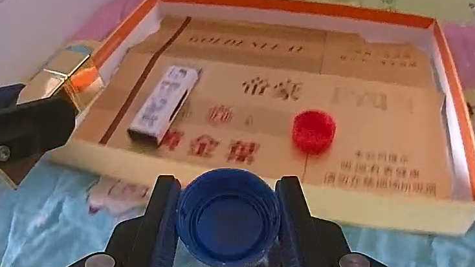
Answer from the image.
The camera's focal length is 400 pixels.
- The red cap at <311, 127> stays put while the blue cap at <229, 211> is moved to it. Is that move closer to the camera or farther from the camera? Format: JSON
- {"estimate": "farther"}
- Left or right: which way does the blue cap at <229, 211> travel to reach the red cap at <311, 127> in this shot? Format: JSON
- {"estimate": "right"}
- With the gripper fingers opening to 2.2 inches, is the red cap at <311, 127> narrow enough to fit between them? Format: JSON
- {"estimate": true}
